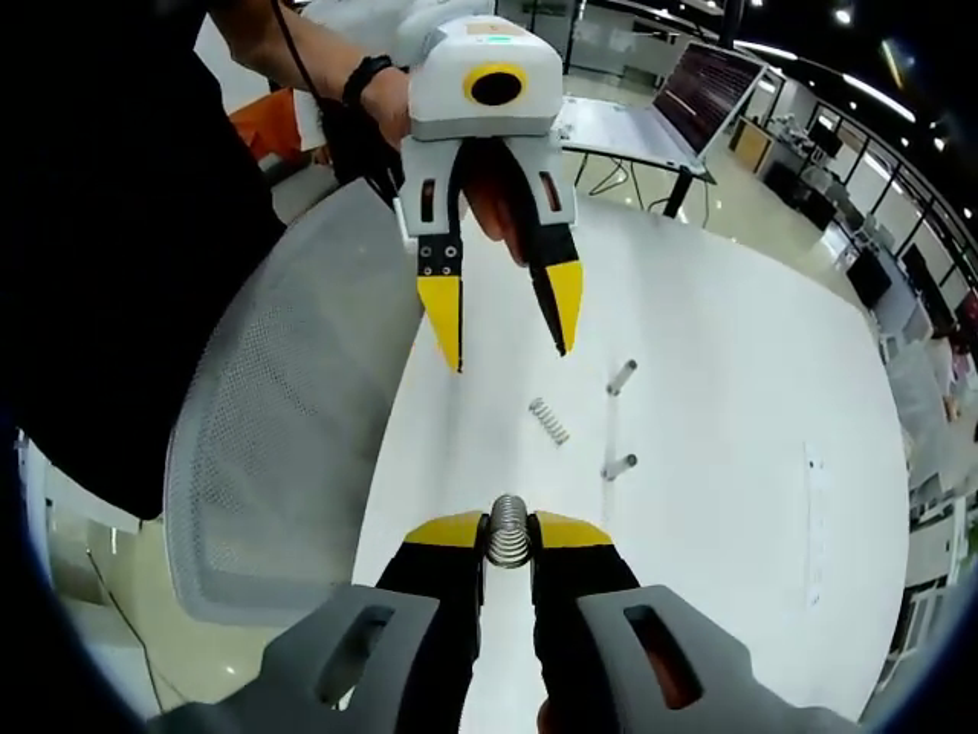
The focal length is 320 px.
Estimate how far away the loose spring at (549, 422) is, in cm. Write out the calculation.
Physical span: about 5.3 cm
Edges: (533, 400), (564, 442)
Span in the image = sqrt((564 - 533)^2 + (442 - 400)^2) = 52 px
Distance = focal length * physical span / span in the image = 320 * 5.3 / 52 = 32.6 cm
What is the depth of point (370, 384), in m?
0.36
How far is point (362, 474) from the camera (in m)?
0.35
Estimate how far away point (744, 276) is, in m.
0.47
